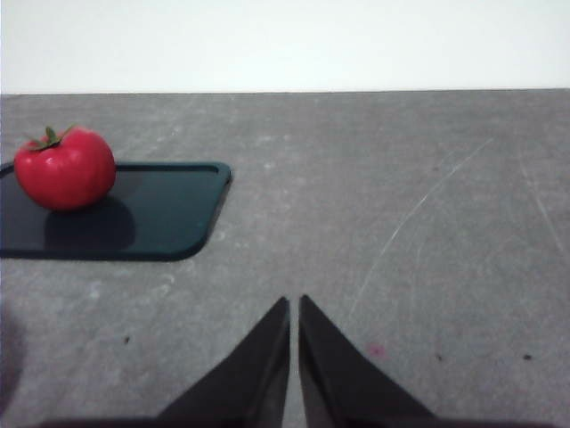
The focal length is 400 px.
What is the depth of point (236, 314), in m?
0.276
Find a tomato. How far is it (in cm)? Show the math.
Position in the image: (64, 168)
Opposite edges: (63, 131), (66, 210)
Apparent size = sqrt((66 - 63)**2 + (210 - 131)**2) = 79 px
True size ~ 7.2 cm
Distance from the camera = focal length * true size / apparent size = 400 * 7.2 / 79 = 36.5 cm
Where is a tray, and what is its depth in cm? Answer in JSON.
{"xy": [168, 214], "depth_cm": 37.3}
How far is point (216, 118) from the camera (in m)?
0.593
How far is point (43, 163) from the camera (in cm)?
34.1
